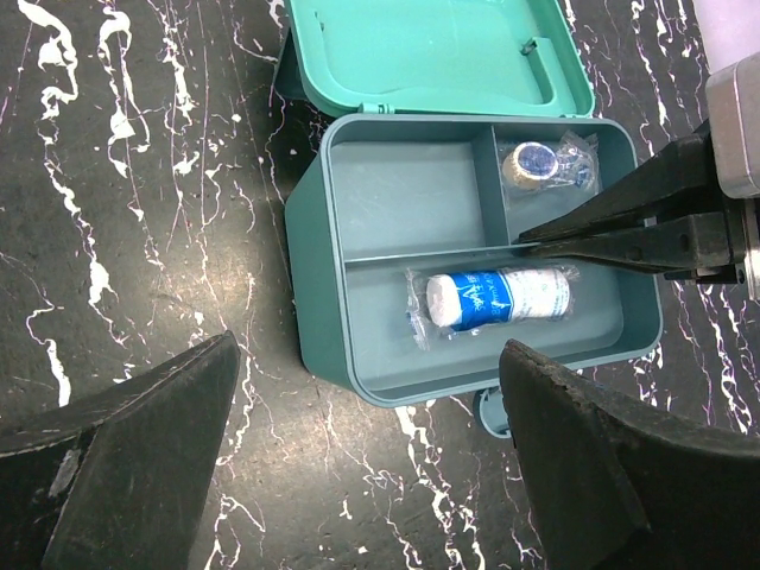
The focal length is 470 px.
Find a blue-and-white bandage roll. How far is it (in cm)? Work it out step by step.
Location: (466, 302)
Endpoints: (496, 271), (500, 322)
Size in pixels = sqrt((500 - 496)^2 + (322 - 271)^2) = 51 px
True size: about 2.9 cm
Distance = focal length * true size / size in pixels = 470 * 2.9 / 51 = 26.7 cm
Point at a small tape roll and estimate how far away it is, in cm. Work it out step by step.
Location: (531, 163)
Endpoints: (514, 150), (545, 180)
Size in pixels = sqrt((545 - 514)^2 + (180 - 150)^2) = 43 px
True size: about 2.7 cm
Distance = focal length * true size / size in pixels = 470 * 2.7 / 43 = 29.5 cm
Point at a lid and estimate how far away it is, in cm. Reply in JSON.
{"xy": [420, 56], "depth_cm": 32.0}
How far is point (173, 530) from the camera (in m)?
0.102
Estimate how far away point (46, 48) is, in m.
0.309
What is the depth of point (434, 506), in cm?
38.4
